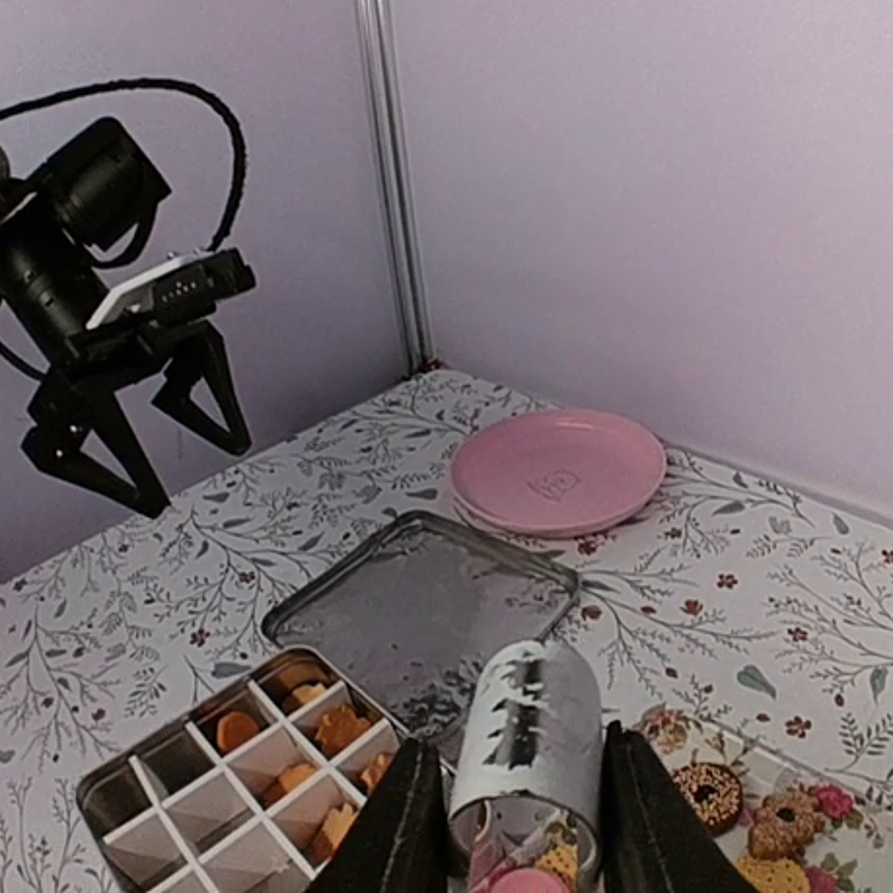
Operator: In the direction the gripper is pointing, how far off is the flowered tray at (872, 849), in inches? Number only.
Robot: 3.3
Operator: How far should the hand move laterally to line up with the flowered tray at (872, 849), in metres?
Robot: 0.192 to the right
